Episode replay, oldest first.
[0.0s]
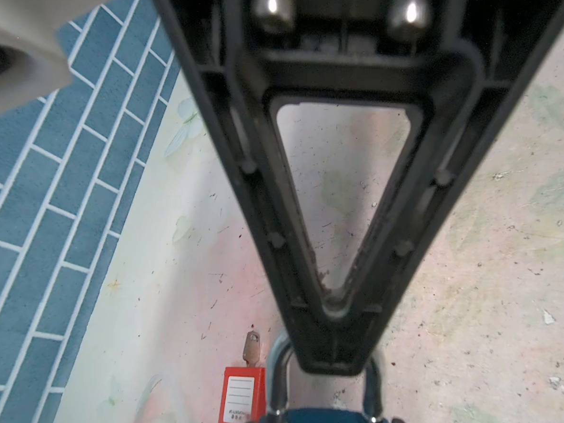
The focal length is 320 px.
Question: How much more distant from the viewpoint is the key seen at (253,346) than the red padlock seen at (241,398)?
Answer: By about 37 mm.

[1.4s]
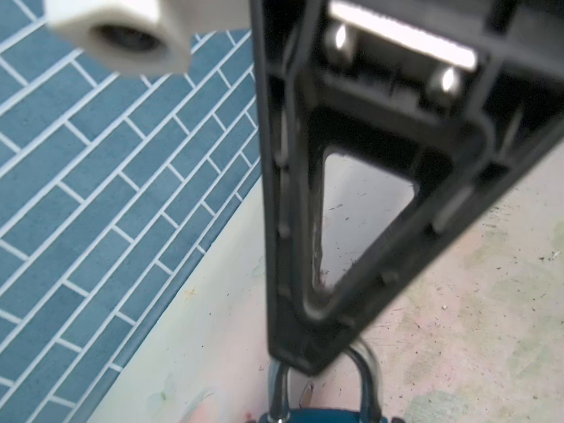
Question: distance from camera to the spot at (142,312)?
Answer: I'd say 538 mm.

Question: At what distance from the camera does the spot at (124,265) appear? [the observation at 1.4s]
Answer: 520 mm from the camera.

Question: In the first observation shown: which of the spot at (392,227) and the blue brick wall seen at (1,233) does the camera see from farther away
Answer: The blue brick wall seen at (1,233) is further.

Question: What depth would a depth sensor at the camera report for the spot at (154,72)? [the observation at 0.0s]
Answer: Around 638 mm.

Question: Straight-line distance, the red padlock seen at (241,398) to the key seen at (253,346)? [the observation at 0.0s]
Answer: Roughly 44 mm in a straight line.

